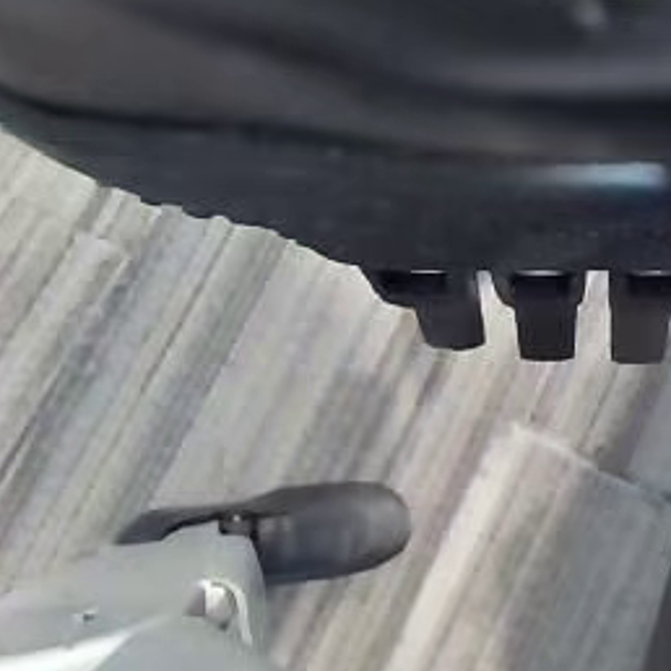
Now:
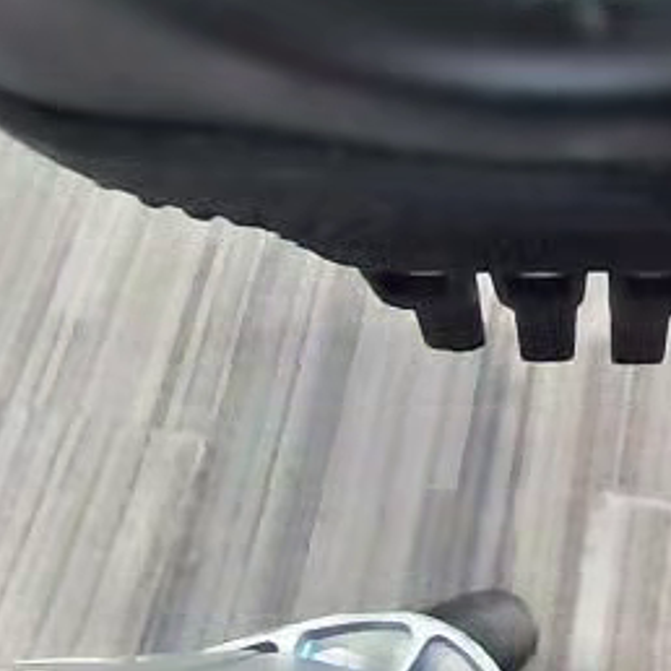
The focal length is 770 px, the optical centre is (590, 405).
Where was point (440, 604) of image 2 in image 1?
[322, 483]
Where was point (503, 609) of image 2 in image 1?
[382, 505]
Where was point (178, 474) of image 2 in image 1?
[94, 281]
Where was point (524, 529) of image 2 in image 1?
[425, 435]
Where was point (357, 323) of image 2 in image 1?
hidden
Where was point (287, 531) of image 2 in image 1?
[192, 370]
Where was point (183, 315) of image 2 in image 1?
hidden
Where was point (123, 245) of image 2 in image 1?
hidden
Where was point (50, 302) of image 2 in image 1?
out of view
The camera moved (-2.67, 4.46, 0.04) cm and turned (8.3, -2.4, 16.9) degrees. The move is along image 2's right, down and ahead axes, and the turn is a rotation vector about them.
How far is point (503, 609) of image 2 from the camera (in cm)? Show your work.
Same point in image 1: (382, 505)
Lens distortion: small
Corrected for the turn = (382, 505) rotated by (-8.3, 2.4, -16.9) degrees = (465, 672)
Shift in y = 672 - 609 = 63 px
Pixels from centre = 672 - 405 = 267 px
Depth = (focal length · move down - pixels from centre · move ahead) / shift = (770 · 4.46 - 267 · 0.04) / 63 = (3434.2 - 10.68) / 63 = 3423.52 / 63 = 54.3 cm
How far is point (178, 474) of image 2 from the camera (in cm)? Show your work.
Same point in image 1: (94, 281)
Lens distortion: small
Corrected for the turn = (94, 281) rotated by (-8.3, 2.4, -16.9) degrees = (140, 534)
Shift in y = 534 - 474 = 60 px
Pixels from centre = 534 - 405 = 129 px
Depth = (focal length · move down - pixels from centre · move ahead) / shift = (770 · 4.46 - 129 · 0.04) / 60 = (3434.2 - 5.16) / 60 = 3429.04 / 60 = 57.2 cm
